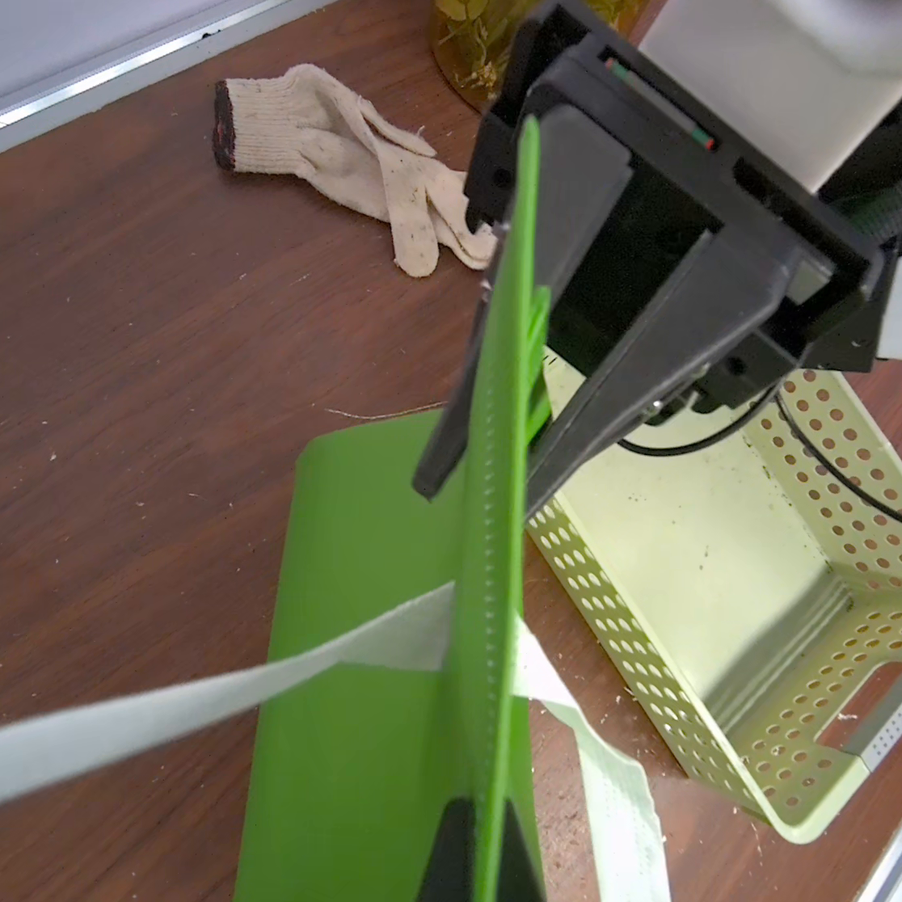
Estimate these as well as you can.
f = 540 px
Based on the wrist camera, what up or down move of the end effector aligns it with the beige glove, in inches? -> Should be 5.2 inches up.
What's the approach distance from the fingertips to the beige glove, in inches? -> 15.0 inches.
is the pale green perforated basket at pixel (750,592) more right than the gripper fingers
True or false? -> True.
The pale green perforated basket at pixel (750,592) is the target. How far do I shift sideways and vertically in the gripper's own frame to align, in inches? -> It's 8.3 inches right and 5.9 inches down.
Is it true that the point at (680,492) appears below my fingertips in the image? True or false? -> False.
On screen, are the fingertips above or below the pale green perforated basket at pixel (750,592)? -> The fingertips appear below the pale green perforated basket at pixel (750,592) in the picture.
